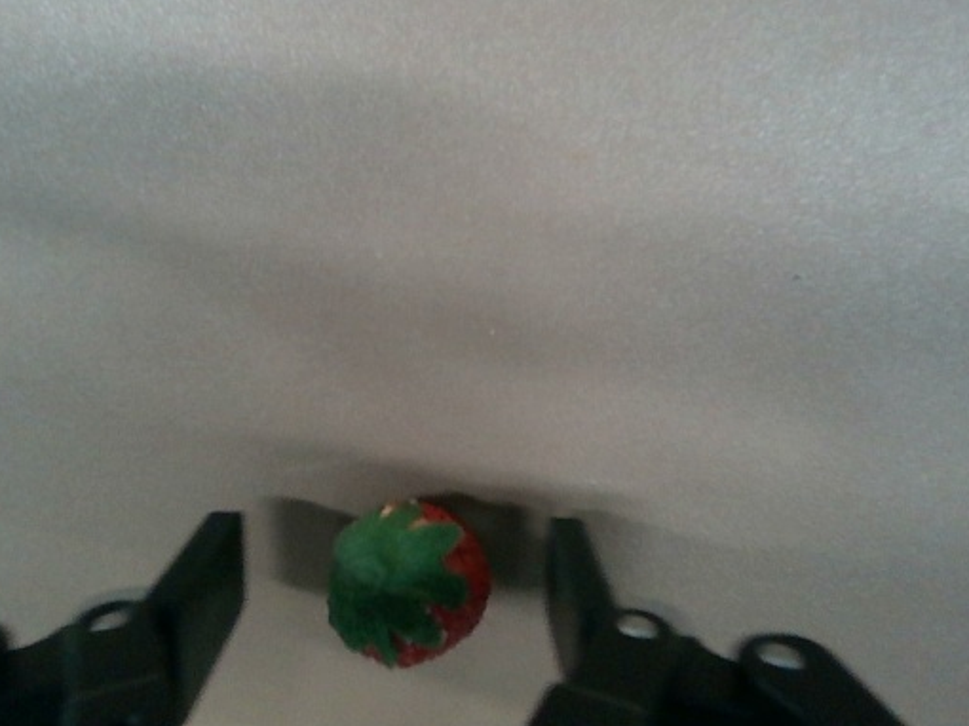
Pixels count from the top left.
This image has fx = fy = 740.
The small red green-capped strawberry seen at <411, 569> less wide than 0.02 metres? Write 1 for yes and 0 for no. 0
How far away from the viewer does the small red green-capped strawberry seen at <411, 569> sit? From where the picture was taken, the small red green-capped strawberry seen at <411, 569> is about 0.136 metres away.
